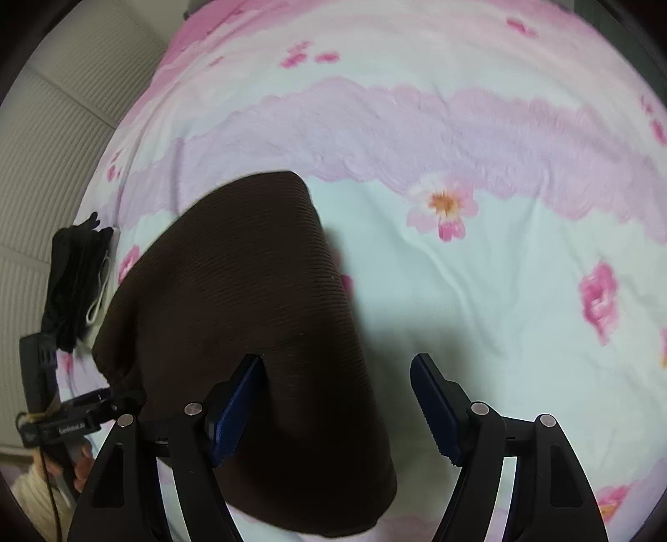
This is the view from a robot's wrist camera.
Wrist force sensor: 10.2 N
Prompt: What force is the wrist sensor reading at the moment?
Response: 10.2 N

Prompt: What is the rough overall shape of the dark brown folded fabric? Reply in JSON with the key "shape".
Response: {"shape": "rounded triangle"}

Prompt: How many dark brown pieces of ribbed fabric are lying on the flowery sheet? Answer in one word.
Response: One

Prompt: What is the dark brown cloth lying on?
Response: A pastel floral sheet

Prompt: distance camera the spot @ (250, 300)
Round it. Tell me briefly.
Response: Maybe 12 centimeters.

